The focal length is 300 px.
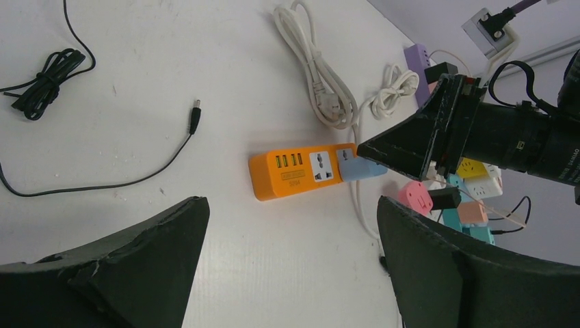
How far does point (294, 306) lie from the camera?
31.7cm

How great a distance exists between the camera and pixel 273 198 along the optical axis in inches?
11.91

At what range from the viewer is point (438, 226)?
101 mm

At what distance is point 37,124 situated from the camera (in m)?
0.205

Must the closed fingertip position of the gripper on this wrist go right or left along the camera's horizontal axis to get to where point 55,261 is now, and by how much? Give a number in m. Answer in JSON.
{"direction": "left", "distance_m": 0.055}

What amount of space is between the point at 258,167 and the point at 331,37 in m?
0.291

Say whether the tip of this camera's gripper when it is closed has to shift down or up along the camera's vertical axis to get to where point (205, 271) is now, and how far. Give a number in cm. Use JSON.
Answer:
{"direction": "down", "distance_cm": 7.4}

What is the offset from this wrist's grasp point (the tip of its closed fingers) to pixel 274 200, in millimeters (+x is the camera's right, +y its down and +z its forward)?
(-20, 18, 182)

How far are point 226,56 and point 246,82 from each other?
0.116 ft

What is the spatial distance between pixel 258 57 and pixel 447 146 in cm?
23.6

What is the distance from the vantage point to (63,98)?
21.8cm

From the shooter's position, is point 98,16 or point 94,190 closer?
point 94,190

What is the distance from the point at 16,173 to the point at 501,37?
387 millimetres

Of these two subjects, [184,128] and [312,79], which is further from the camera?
[312,79]

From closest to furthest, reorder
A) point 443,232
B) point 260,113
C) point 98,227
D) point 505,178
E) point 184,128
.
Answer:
1. point 443,232
2. point 98,227
3. point 184,128
4. point 260,113
5. point 505,178

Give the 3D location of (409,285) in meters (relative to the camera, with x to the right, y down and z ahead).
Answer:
(0.042, 0.043, 0.107)

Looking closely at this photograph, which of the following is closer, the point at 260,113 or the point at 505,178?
the point at 260,113

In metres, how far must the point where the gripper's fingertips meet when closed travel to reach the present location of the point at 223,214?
0.154

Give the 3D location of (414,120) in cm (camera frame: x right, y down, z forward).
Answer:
(11.7, -4.6, 28.8)

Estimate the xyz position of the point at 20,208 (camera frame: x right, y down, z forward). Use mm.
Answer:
(-177, 27, 190)

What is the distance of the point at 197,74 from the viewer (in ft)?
0.984

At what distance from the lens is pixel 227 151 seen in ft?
0.999

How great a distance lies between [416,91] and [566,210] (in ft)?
1.566

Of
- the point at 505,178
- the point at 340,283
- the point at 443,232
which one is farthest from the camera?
the point at 505,178

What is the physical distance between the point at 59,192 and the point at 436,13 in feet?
2.395

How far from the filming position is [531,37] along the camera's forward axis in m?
0.711

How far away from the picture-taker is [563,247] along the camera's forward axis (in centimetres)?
69.6
